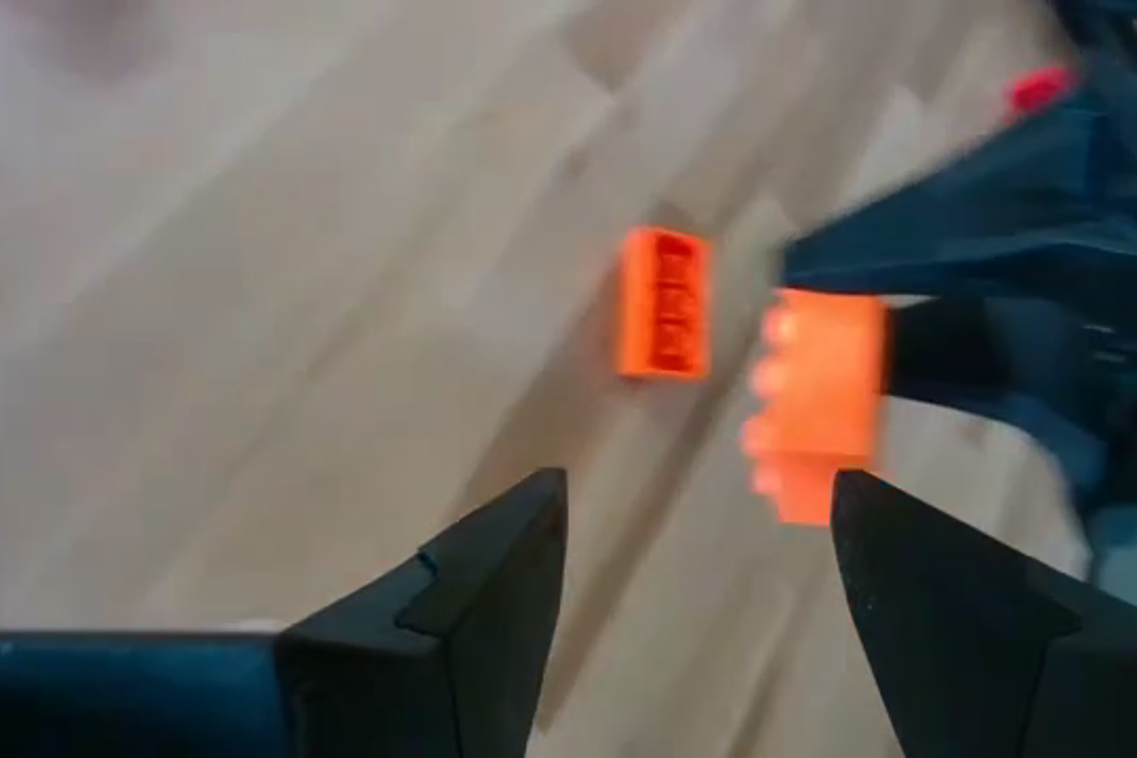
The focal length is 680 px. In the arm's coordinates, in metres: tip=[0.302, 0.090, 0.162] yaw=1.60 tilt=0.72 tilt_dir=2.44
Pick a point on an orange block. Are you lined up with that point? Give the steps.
Orange block: pixel (666, 255)
Where the gripper would land if lowered vertically: (442, 500)
Offset right in the image ≈ 0.089 m
Offset up in the image ≈ 0.107 m
Image right, in the arm's axes = (cos(yaw), sin(yaw)) = (cos(1.60), sin(1.60)) = (-0.029, 1.000)
Image up, in the arm's axes = (-sin(yaw), cos(yaw)) = (-1.000, -0.029)
Move = offset right × image right + offset up × image up = 0.089 × (-0.029, 1.000) + 0.107 × (-1.000, -0.029) = (-0.110, 0.086) m
Target = tip + move = (0.302, 0.090) + (-0.110, 0.086) = (0.192, 0.176) m
Length of the move = √((-0.110)² + 0.086²) = 0.140 m
Lined up (within 0.02 m)? 0.140 ≥ 0.02, so no
